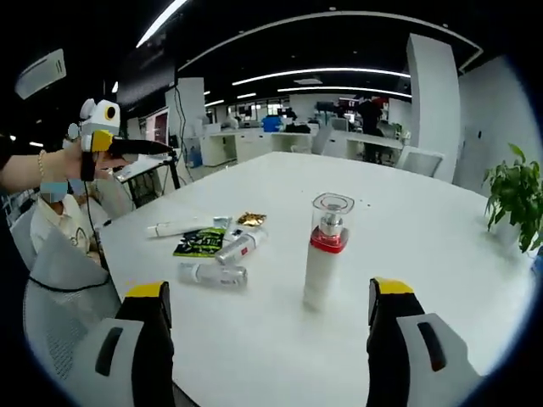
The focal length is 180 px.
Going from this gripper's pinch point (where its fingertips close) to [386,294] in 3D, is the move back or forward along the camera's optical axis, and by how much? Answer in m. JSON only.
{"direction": "back", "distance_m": 0.054}

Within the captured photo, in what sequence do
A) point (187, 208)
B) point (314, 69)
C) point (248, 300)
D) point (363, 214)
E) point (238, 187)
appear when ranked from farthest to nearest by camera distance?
point (314, 69)
point (238, 187)
point (187, 208)
point (363, 214)
point (248, 300)

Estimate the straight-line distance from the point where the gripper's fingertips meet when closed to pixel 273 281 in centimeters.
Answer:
17.7

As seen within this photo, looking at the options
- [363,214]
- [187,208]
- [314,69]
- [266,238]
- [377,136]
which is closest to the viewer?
[266,238]

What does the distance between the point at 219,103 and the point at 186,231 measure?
584.2 cm

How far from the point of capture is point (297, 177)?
0.734 m

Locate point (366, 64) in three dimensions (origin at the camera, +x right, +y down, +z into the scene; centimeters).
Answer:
(254.1, -363.1, 305.1)

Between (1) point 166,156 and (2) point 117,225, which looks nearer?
(2) point 117,225

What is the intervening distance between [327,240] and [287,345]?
153mm

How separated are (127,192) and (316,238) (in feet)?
6.547

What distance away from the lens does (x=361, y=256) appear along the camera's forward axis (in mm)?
314

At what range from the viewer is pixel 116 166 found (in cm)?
24.0

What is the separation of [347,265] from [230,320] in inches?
8.85

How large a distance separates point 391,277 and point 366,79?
6.416m

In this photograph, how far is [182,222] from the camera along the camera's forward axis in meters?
0.429

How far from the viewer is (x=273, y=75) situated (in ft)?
14.184

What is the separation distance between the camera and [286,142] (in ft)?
9.465

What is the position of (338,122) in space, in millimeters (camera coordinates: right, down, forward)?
(1614, -1878, 3613)

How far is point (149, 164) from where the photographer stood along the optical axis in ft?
2.254

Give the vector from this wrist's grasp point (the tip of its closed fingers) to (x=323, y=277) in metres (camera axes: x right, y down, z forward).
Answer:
(0.053, 0.031, 0.063)

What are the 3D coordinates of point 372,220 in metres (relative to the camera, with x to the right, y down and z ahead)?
(0.278, 0.043, 0.422)

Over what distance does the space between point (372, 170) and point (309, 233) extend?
2.069 feet

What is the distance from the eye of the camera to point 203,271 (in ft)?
0.891

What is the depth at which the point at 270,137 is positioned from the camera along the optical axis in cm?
266.6

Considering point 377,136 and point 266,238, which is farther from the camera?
point 377,136

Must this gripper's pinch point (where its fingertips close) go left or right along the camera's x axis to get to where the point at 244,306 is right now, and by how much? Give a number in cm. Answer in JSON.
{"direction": "left", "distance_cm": 4.8}

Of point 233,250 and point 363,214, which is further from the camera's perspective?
point 363,214
